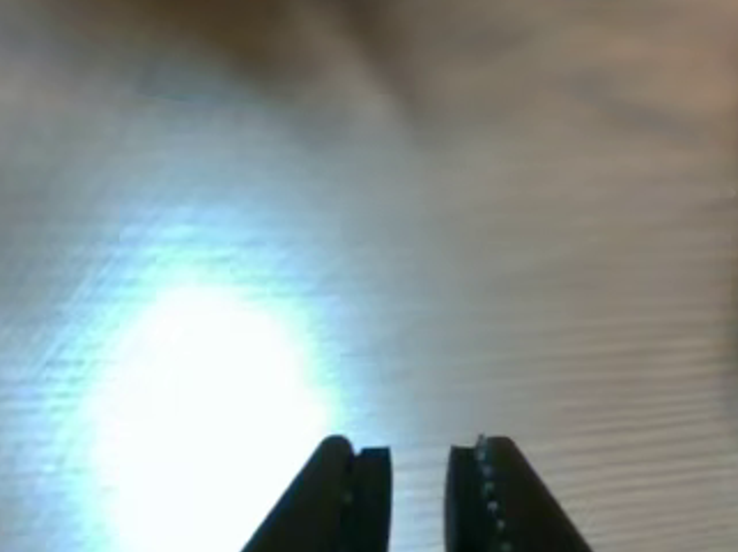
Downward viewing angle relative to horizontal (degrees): 61°
